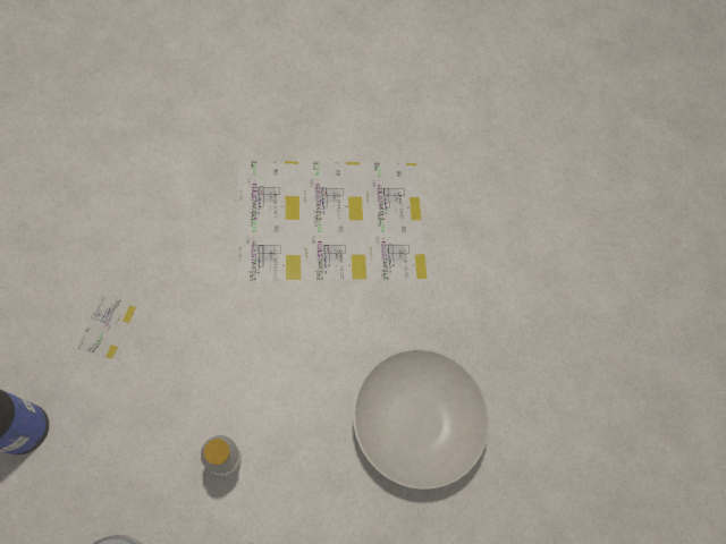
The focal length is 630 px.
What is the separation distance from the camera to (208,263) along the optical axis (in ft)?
3.148

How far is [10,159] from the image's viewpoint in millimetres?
981

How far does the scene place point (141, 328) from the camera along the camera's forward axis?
0.912 m

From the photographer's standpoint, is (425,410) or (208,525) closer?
(208,525)

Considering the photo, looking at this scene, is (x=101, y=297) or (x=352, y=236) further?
(x=352, y=236)

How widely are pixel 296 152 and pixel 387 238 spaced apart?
8.37 inches

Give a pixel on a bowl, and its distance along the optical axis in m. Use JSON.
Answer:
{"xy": [421, 418], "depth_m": 0.911}

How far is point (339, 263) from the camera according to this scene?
0.986 metres

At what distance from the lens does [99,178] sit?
98.8 centimetres

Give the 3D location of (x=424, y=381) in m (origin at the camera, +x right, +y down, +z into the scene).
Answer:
(0.091, 0.162, 0.926)

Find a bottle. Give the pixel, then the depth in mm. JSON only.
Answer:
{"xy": [220, 456], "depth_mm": 756}

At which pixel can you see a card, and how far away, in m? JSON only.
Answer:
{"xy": [107, 326], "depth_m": 0.906}

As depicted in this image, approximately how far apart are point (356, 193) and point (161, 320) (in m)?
0.367

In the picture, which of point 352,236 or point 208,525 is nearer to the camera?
point 208,525

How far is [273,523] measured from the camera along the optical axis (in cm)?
84.1

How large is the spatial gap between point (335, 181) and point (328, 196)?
0.030 meters

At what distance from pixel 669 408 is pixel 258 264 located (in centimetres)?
67.3

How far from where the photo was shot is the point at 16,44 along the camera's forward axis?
105.6 centimetres

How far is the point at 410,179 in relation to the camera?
3.463 feet

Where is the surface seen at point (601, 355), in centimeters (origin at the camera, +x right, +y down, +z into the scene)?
(37.5, 13.1, 98.5)
